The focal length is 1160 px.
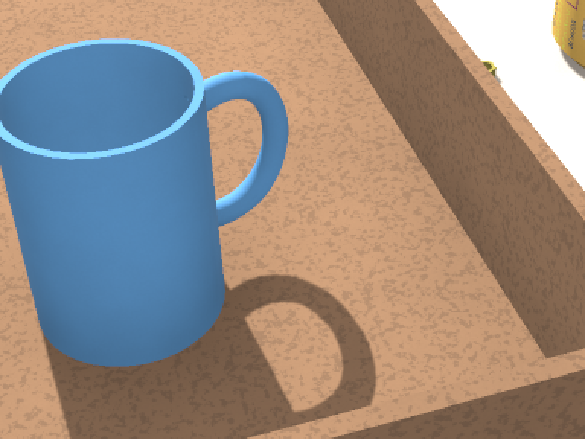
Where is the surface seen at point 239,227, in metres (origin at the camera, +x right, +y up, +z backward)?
(-0.021, -0.003, -0.465)

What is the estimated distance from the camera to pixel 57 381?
0.407 meters

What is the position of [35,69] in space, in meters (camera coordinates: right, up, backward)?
(-0.087, 0.051, -0.397)

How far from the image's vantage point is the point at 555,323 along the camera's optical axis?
0.390m

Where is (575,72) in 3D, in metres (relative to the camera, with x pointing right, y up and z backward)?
(0.135, 0.070, -0.548)

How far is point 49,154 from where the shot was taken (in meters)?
0.354

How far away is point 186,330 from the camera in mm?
411

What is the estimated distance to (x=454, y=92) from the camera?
17.14 inches

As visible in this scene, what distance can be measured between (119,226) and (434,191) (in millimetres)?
158

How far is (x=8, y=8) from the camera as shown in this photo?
608 millimetres

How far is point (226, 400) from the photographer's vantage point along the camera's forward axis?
1.302 ft

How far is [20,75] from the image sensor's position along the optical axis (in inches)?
15.42

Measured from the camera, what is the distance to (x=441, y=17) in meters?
0.446
